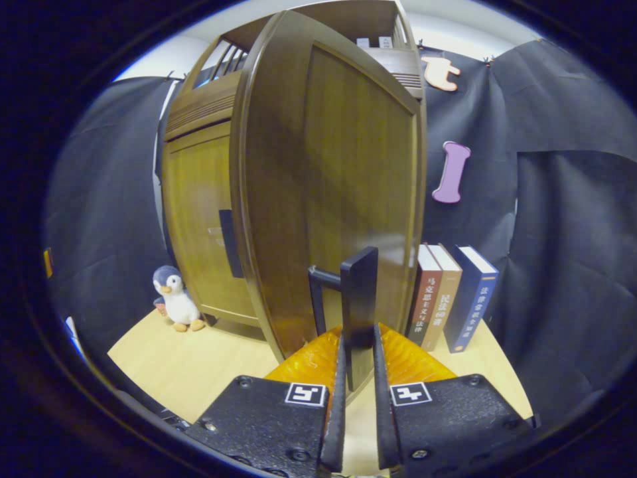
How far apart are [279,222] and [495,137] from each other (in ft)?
3.54

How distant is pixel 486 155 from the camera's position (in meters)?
0.66

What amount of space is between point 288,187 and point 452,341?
0.60 metres

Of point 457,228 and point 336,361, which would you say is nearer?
point 336,361

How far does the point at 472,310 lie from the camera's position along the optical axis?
358 mm

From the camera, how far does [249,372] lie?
436 mm

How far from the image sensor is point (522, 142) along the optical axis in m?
0.51

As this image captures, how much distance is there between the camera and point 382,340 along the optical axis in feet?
0.37

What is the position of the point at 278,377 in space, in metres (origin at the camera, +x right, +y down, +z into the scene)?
(-0.023, 0.073, 0.080)

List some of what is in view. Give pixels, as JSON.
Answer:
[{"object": "penguin toy", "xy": [174, 299]}]

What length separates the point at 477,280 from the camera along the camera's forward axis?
13.30 inches

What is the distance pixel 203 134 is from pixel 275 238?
36.4 centimetres

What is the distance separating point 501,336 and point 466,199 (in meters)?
0.91

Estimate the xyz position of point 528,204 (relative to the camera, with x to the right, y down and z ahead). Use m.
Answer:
(0.903, -0.187, 0.576)

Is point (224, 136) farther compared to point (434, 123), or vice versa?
point (434, 123)

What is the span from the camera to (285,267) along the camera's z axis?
135mm

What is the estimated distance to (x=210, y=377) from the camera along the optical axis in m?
0.41

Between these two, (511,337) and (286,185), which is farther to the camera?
(511,337)
